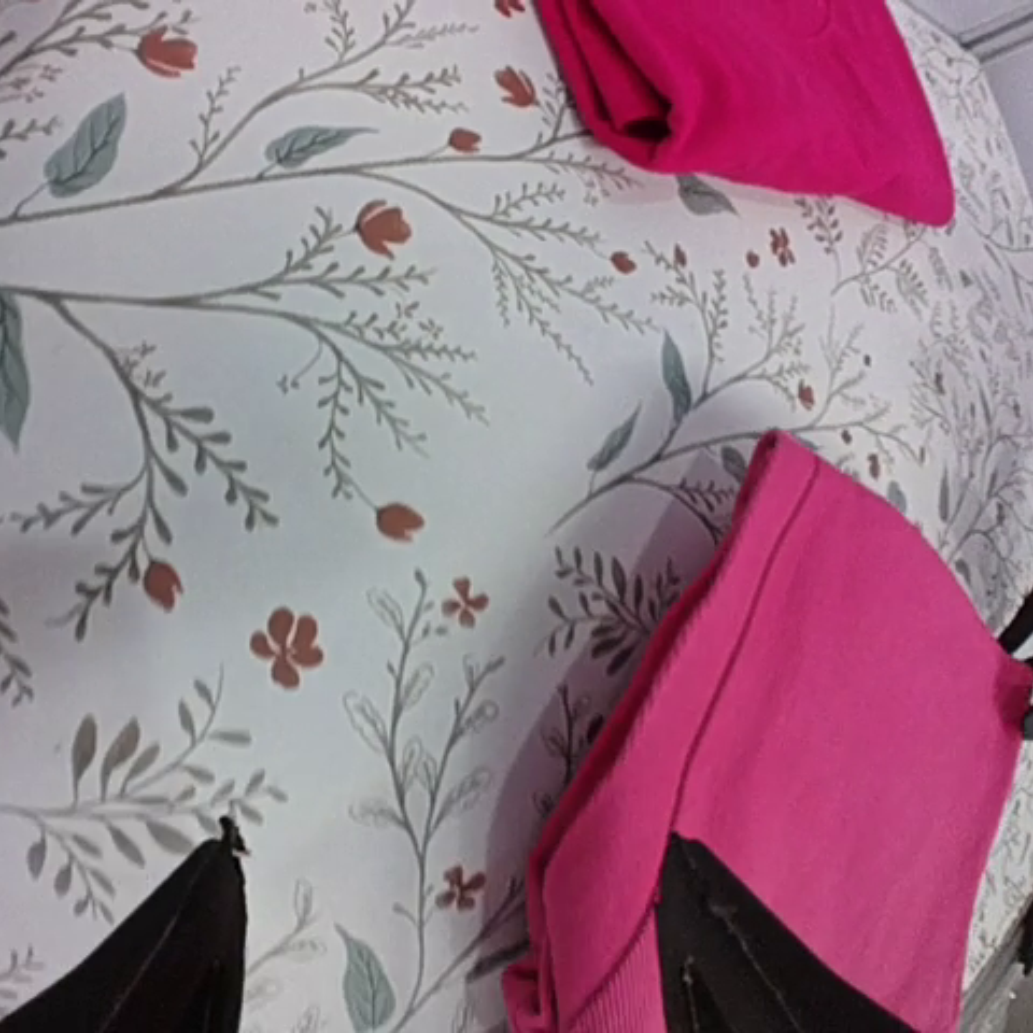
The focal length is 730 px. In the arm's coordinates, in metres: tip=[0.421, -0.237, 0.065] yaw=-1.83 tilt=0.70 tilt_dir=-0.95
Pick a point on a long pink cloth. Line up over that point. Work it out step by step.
Long pink cloth: at (816, 722)
Spot straight below the gripper: (301, 759)
Offset right in the image ≈ 0.150 m
Offset up in the image ≈ -0.007 m, after correcting for the viewing angle (in raw pixels, the point is above the landing spot)
Image right, in the arm's axes = (cos(yaw), sin(yaw)) = (cos(-1.83), sin(-1.83)) = (-0.256, -0.967)
Image up, in the arm's axes = (-sin(yaw), cos(yaw)) = (0.967, -0.256)
Move = offset right × image right + offset up × image up = 0.150 × (-0.256, -0.967) + (-0.007) × (0.967, -0.256) = (-0.045, -0.143) m
Target = tip + move = (0.421, -0.237) + (-0.045, -0.143) = (0.376, -0.380) m
Distance to move = √((-0.045)² + (-0.143)²) = 0.150 m
Lined up before moving (within 0.02 m)? 0.150 ≥ 0.02, so no
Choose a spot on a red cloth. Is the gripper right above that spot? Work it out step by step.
Red cloth: at (784, 95)
Spot straight below the gripper: (301, 759)
Offset right in the image ≈ 0.156 m
Offset up in the image ≈ 0.207 m
Image right, in the arm's axes = (cos(yaw), sin(yaw)) = (cos(-1.83), sin(-1.83)) = (-0.256, -0.967)
Image up, in the arm's axes = (-sin(yaw), cos(yaw)) = (0.967, -0.256)
Move = offset right × image right + offset up × image up = 0.156 × (-0.256, -0.967) + 0.207 × (0.967, -0.256) = (0.160, -0.204) m
Target = tip + move = (0.421, -0.237) + (0.160, -0.204) = (0.581, -0.441) m
Distance to move = √(0.160² + (-0.204)²) = 0.259 m
Lined up (within 0.02 m)? 0.259 ≥ 0.02, so no
